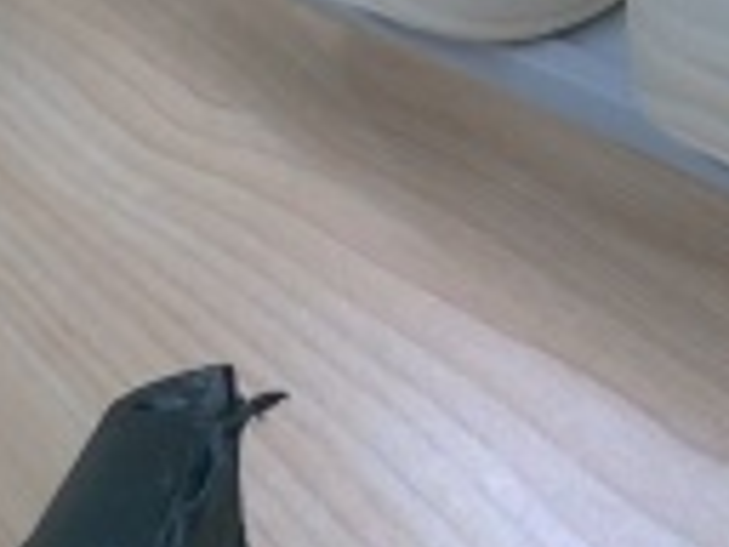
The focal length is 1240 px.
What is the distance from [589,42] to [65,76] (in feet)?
0.482

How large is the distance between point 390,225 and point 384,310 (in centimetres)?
2.4

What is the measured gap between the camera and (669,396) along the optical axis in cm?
22.2

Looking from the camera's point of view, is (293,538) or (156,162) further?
(156,162)

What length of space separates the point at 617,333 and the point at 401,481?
0.050m

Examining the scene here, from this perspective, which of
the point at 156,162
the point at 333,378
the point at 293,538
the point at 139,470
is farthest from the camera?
the point at 156,162

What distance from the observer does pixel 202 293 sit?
10.78 inches

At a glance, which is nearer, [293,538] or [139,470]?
[139,470]

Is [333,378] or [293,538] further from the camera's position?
[333,378]

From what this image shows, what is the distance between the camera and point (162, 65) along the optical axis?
333 mm

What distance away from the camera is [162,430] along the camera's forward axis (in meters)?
0.092

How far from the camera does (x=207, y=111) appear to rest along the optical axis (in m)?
0.314

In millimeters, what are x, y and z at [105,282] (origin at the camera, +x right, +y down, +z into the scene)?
(-59, 2, 286)

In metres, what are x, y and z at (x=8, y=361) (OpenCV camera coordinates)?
(-0.079, 0.020, 0.278)

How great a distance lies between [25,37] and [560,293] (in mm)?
191

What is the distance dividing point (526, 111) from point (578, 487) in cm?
9.8

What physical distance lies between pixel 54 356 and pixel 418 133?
9.6 centimetres

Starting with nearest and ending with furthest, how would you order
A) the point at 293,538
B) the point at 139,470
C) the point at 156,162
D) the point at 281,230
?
the point at 139,470 < the point at 293,538 < the point at 281,230 < the point at 156,162

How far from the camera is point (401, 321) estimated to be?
0.252m

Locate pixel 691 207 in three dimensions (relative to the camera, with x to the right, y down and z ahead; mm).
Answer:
(66, -13, 249)

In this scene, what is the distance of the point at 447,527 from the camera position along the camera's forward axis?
21.8 cm

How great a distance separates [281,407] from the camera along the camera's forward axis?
247 mm

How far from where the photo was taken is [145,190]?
0.302 meters
